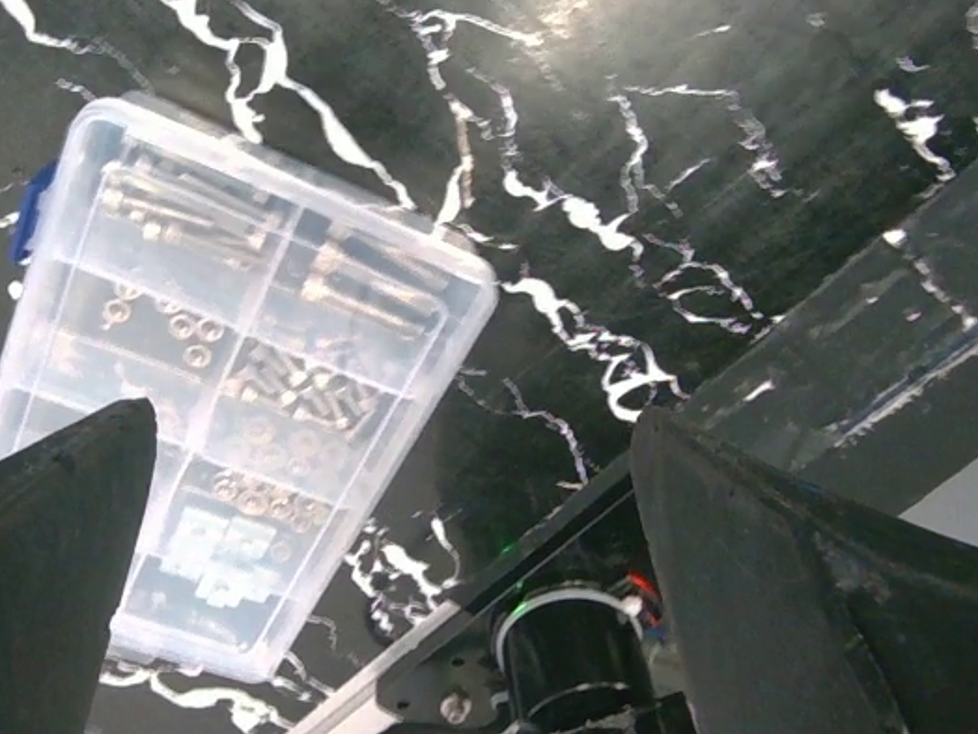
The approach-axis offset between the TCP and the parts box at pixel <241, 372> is 7.7 centimetres.
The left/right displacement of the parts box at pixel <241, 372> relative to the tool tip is 5.1 centimetres to the left.
